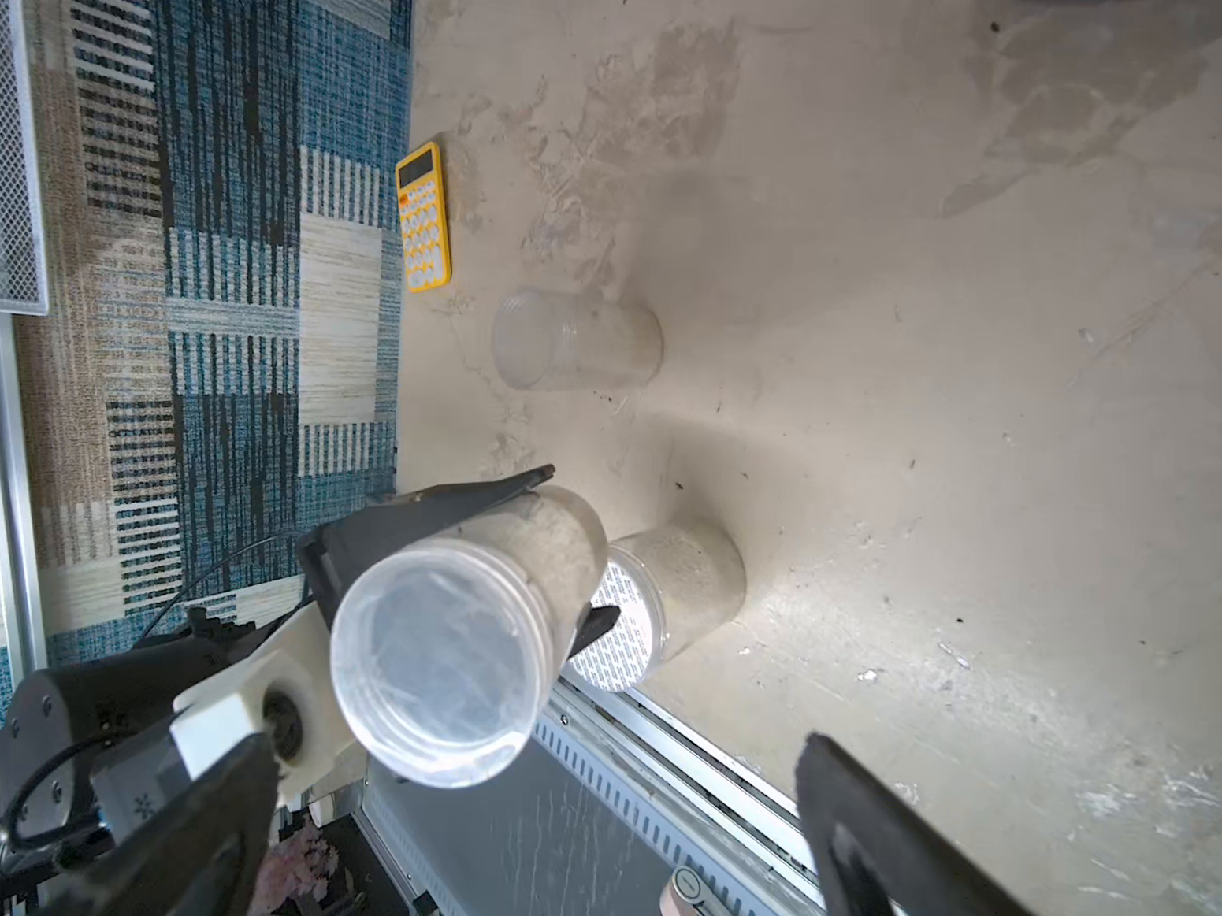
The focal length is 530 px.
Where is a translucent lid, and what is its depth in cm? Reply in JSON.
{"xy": [440, 628], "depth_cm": 12.6}
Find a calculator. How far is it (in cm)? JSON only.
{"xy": [418, 172], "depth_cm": 60.8}
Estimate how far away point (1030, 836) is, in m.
0.286
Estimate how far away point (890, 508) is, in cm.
31.8
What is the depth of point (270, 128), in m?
0.612
